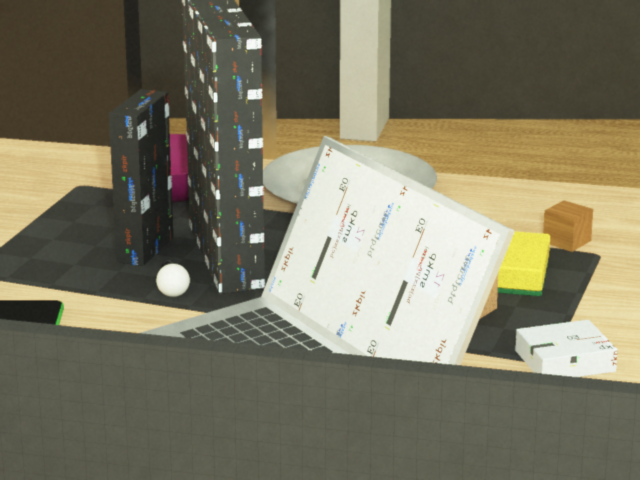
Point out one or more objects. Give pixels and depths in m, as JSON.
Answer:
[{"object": "bulb", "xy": [172, 279], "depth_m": 1.977}, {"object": "sponge", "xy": [524, 264], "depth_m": 2.001}]

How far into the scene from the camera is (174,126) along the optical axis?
476.5 centimetres

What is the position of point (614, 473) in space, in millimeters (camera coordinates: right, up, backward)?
(249, -197, -1476)

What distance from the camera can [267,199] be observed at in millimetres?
2267

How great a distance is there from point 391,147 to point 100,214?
2451 mm

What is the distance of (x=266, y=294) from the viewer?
1.968 meters

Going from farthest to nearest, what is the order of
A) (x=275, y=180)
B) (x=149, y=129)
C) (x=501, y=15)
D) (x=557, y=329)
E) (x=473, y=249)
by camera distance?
(x=501, y=15), (x=275, y=180), (x=149, y=129), (x=557, y=329), (x=473, y=249)

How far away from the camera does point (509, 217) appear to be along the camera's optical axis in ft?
7.257

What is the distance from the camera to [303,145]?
463.1cm

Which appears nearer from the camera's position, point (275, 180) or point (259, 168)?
point (259, 168)

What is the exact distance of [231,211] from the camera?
1.969 meters

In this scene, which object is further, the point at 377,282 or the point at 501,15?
the point at 501,15

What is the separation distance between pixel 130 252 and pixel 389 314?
0.402 metres

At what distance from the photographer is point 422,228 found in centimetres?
179.9

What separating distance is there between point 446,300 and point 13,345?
0.447m

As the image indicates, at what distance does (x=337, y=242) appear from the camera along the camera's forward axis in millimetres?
1894

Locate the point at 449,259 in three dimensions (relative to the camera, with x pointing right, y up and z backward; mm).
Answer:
(130, -20, -1760)

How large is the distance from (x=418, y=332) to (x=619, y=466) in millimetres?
351
